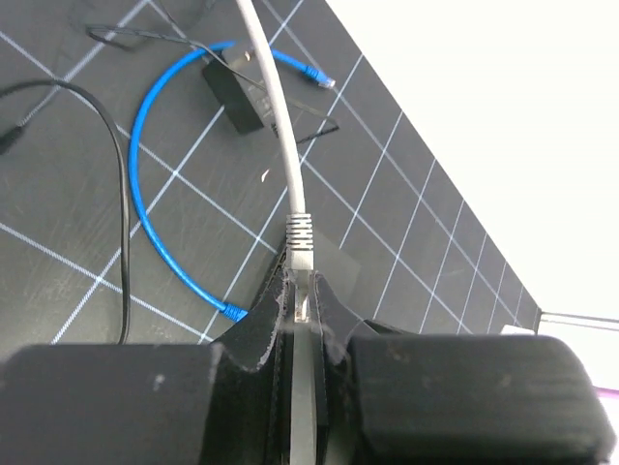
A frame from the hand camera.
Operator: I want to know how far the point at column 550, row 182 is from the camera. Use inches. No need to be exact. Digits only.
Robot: 22
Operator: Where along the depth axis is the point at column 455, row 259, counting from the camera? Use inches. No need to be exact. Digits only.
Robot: 25
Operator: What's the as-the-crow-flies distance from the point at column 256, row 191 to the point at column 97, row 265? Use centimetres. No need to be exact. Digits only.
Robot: 16
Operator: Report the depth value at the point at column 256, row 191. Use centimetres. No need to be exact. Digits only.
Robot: 39
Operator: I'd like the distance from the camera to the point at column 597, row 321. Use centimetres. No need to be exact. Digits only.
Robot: 86
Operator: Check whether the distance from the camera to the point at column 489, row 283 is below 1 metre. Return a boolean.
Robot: true
